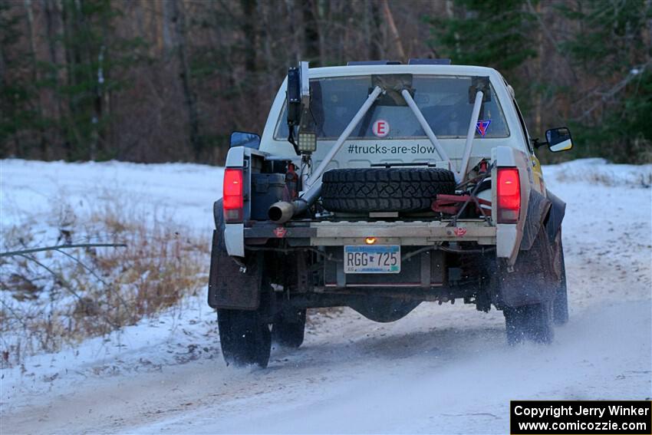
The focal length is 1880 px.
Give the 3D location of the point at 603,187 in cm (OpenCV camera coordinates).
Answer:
(485, -52, 3284)

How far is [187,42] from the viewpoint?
79187 millimetres

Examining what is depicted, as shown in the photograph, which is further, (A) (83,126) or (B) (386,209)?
(A) (83,126)

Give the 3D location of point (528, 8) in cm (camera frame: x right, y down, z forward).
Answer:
(556, -574, 5141)

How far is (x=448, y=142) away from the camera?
45.9 feet

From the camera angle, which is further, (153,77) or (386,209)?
(153,77)

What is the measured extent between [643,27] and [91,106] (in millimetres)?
35331

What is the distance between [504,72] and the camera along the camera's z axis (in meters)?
51.7

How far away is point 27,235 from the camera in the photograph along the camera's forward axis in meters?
24.8

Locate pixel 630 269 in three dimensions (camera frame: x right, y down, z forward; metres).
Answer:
(3.29, 0.56, 20.25)

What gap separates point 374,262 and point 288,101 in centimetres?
182

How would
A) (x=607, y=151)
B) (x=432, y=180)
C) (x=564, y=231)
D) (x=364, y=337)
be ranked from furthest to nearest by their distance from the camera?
(x=607, y=151)
(x=564, y=231)
(x=364, y=337)
(x=432, y=180)

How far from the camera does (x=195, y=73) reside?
72.7m

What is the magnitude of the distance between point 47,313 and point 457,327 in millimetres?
5278

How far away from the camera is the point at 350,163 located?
14.0 m

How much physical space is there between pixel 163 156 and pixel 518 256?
185 ft

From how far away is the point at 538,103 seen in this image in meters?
54.1

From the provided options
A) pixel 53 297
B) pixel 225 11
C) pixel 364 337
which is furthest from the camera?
pixel 225 11

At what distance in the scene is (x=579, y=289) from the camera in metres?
19.3

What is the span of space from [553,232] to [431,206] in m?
2.20

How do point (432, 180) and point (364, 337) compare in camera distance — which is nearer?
point (432, 180)

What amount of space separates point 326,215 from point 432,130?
143 cm

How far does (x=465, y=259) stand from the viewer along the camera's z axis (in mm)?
12906
